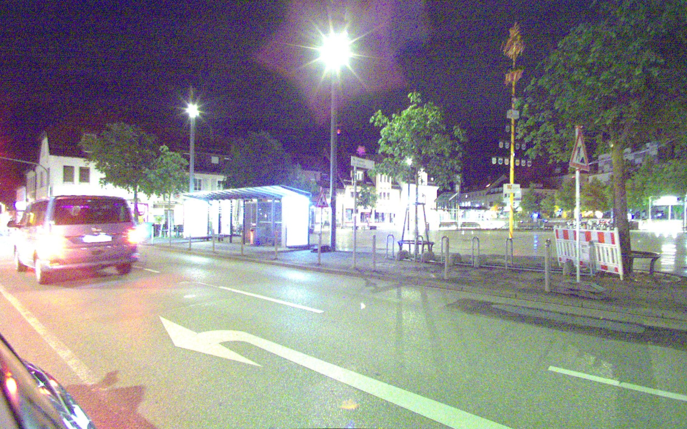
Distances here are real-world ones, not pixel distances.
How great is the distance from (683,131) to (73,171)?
41.1m

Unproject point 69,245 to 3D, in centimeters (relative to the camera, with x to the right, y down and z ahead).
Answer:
(-544, 64, 722)

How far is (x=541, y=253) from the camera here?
1327 centimetres

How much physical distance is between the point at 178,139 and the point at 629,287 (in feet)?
144

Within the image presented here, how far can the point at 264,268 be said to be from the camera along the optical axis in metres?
10.3

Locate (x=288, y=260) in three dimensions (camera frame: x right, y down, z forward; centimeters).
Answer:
(-163, 149, 1176)

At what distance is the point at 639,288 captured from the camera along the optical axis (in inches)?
263

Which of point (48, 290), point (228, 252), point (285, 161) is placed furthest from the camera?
point (285, 161)

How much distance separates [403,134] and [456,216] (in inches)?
1530

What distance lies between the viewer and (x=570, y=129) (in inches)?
326

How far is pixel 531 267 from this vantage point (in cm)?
915

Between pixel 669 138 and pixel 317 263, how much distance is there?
30.0ft

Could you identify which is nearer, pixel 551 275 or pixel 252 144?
pixel 551 275

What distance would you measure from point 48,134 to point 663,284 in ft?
143

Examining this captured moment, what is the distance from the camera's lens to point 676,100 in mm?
7188

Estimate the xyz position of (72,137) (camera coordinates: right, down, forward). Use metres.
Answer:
(-25.65, -7.11, 34.50)

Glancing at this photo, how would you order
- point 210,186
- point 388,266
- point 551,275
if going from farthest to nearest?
point 210,186 → point 388,266 → point 551,275

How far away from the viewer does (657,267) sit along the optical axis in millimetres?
9035

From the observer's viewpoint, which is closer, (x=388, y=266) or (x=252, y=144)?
(x=388, y=266)

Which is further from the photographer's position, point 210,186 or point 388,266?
point 210,186

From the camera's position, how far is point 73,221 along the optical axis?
7.35 metres

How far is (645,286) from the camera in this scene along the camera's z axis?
683 centimetres

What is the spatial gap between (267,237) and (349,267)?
932 cm
